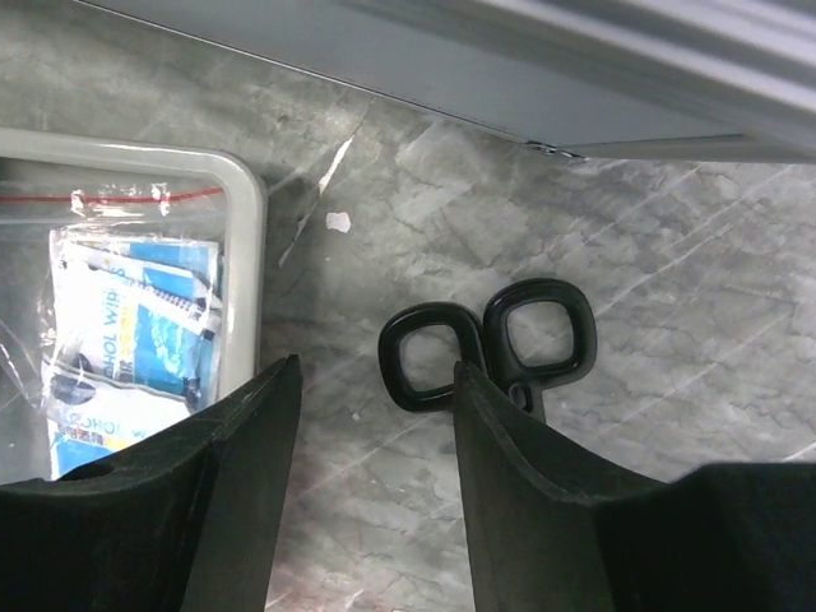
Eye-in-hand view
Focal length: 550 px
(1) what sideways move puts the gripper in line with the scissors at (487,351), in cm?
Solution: Right: 3.3cm.
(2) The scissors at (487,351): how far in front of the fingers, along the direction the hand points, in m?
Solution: About 0.013m.
